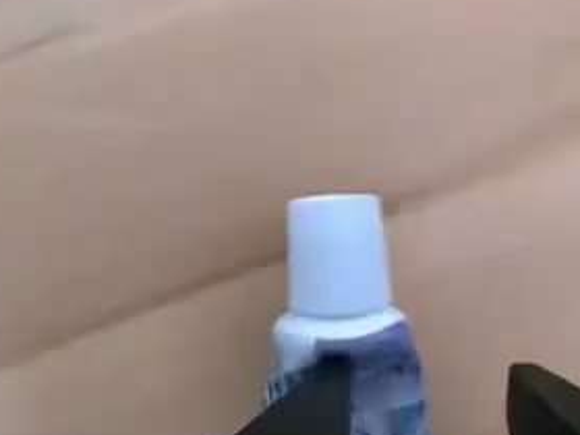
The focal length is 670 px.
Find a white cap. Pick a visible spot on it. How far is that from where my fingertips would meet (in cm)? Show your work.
Where the fingertips would meet: at (434, 399), depth ≈ 11.0 cm
White cap: at (336, 222), depth ≈ 11.2 cm
Forward = object depth − fingertip depth = 11.2 − 11.0 = 0.2 cm
Right of the fingertips ≈ -1.6 cm
Down from the fingertips ≈ -2.9 cm
Total distance = √(forward² + right² + down²) = √(0.2² + (-1.6)² + (-2.9)²) = 3.3 cm
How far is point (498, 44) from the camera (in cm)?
12.5
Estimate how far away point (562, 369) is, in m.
0.132
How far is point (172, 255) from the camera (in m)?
0.121
